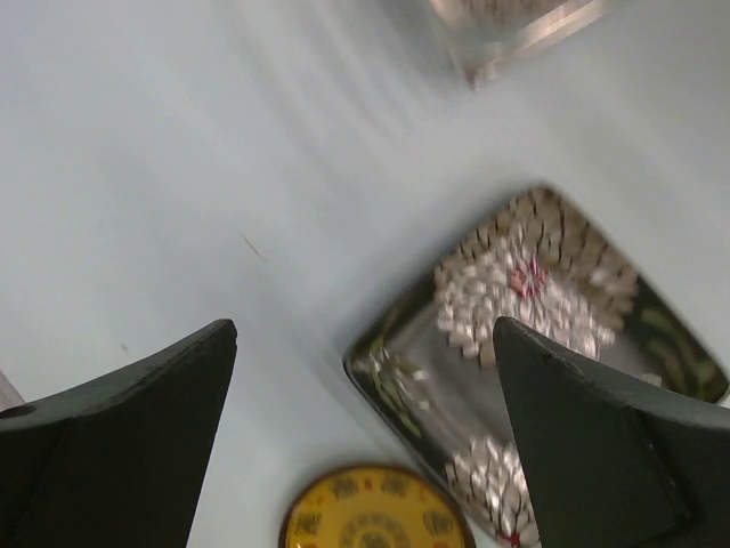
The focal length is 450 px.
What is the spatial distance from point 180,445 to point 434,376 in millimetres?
236

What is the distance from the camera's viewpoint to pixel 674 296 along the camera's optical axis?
12.17 inches

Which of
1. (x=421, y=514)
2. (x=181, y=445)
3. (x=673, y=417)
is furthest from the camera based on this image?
(x=421, y=514)

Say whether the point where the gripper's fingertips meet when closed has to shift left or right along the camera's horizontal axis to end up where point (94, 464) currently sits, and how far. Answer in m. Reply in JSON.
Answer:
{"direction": "left", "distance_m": 0.045}

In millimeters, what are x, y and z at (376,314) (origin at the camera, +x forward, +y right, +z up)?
(335, 6, -28)

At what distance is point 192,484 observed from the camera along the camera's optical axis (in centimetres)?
11.4

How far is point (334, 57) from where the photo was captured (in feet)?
1.071

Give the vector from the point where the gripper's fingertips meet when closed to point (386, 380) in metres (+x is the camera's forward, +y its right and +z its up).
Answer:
(0.165, 0.014, -0.055)

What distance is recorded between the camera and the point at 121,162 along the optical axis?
35.3 centimetres

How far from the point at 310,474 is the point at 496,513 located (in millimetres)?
141

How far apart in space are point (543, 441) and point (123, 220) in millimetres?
355

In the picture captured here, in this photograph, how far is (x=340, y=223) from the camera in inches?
13.17

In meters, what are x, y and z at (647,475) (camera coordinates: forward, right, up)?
(0.068, 0.043, -0.030)

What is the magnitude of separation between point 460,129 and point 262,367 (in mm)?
232

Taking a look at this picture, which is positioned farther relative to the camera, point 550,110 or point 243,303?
point 243,303

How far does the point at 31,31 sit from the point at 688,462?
1.594 feet

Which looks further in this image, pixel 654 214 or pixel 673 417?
pixel 654 214

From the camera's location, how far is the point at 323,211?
33.5cm

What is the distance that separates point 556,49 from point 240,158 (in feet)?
0.791

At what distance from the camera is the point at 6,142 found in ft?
1.198

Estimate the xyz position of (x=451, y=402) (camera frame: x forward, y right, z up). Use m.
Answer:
(0.322, 0.059, -0.090)

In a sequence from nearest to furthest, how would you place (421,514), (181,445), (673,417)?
(673,417), (181,445), (421,514)

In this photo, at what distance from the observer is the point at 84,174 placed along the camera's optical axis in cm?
35.8

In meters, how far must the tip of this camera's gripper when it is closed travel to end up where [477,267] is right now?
0.180

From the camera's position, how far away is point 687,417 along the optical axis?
67 millimetres

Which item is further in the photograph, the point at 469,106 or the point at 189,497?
the point at 469,106

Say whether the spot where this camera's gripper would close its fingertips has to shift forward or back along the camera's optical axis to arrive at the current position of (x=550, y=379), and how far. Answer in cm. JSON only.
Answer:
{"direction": "back", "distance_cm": 4.6}
